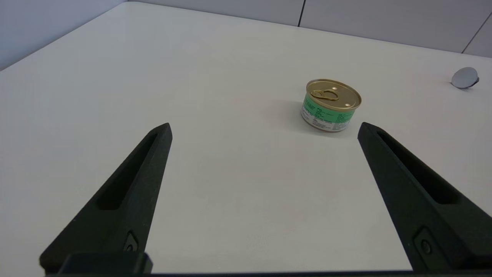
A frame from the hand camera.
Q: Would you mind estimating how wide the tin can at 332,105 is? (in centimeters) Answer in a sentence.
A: A gripper closing on the tin can at 332,105 needs an opening of about 5.9 cm.
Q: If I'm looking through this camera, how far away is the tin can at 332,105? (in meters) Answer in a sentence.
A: The distance between the lens and the tin can at 332,105 is 0.284 m.
